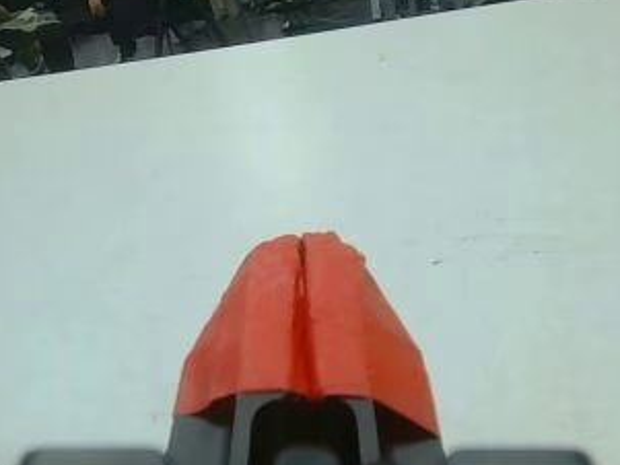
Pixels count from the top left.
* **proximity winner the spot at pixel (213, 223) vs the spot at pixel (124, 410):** The spot at pixel (124, 410).
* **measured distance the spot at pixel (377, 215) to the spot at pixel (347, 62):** 29.3 cm.
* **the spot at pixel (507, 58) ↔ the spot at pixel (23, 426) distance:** 41.7 cm.
